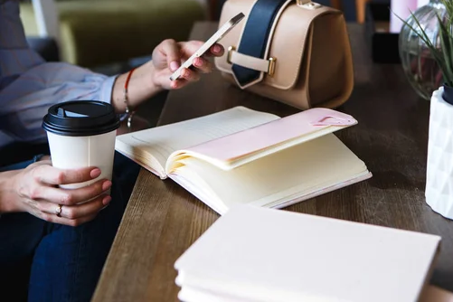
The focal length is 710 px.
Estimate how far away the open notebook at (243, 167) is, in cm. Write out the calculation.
Edges: (148, 171), (356, 119)
Actual size ≈ 24.6 cm
Size in pixels = √((356 - 148)² + (171 - 119)²) = 214 px
Distance from the camera = focal length · actual size / size in pixels = 710 · 24.6 / 214 = 81.6 cm
